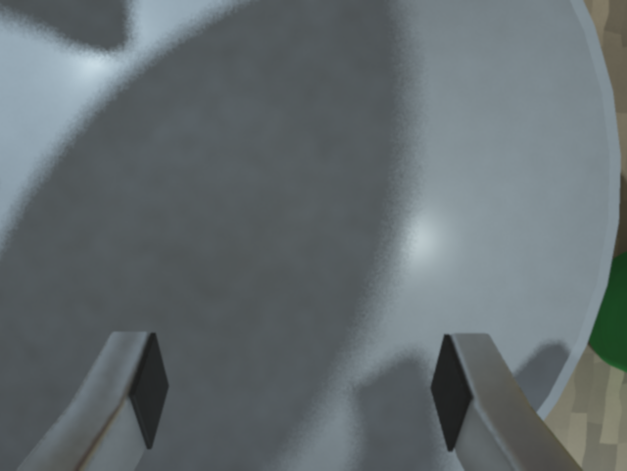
From the viewpoint, the bowl seen at [231, 218] is farther than point [37, 27] by approximately 1.6 inches.
From the viewpoint of this photo, point [187, 130] is 6.2 inches away.
Point [467, 215] is at a depth of 6.0 inches.
Point [417, 351] appears at a camera distance of 5.9 inches.
The camera sees point [341, 314] at a depth of 6.6 inches.
